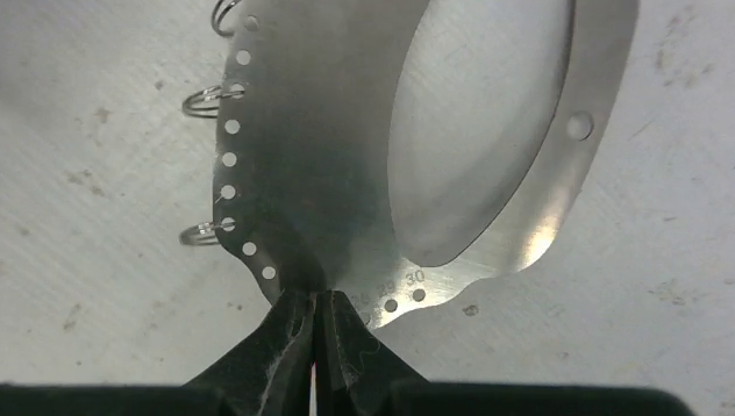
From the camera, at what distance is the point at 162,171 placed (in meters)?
0.176

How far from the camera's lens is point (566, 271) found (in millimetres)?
195

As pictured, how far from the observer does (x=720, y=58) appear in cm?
17.6

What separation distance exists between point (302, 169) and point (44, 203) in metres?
0.097

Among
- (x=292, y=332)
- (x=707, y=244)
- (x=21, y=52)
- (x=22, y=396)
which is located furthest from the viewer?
(x=707, y=244)

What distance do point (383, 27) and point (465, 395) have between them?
149 mm

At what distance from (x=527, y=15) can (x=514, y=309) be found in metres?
0.105

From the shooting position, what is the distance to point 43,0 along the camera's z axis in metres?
0.158

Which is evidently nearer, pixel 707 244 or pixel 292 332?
pixel 292 332

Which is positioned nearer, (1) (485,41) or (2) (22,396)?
(2) (22,396)

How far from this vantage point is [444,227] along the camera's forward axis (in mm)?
187

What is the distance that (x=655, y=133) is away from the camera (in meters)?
0.182

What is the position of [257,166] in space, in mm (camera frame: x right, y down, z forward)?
(-38, -14, 175)

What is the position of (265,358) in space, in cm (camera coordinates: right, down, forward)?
(-1.8, 2.7, 8.7)

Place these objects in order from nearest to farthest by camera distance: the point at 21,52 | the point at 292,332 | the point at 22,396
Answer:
the point at 22,396
the point at 292,332
the point at 21,52

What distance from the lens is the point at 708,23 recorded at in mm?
173

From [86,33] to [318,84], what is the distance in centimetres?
7.8

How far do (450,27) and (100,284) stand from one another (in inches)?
6.23

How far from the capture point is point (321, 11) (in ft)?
0.530

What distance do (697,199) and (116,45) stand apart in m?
0.208

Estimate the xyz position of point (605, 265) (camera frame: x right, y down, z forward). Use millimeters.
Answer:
(88, 22, 195)

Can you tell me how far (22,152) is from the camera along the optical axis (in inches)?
6.73

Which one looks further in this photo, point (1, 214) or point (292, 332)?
point (1, 214)
